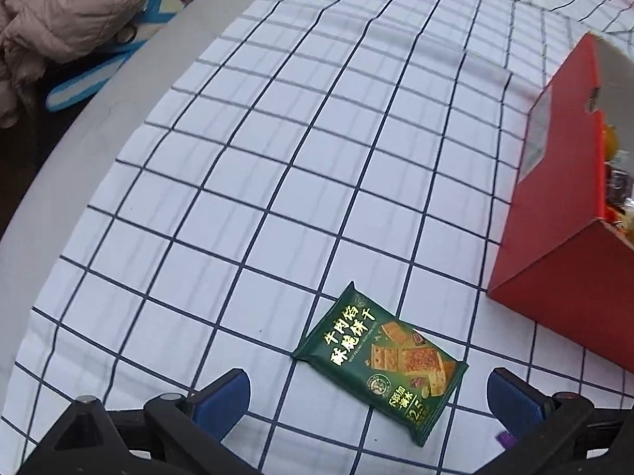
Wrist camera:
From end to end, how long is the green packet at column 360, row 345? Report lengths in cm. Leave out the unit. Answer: 8.3
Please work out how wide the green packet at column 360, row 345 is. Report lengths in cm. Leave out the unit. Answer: 4.8
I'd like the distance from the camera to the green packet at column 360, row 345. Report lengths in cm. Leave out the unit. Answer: 20.1
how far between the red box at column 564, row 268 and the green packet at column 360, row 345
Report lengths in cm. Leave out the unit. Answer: 11.3
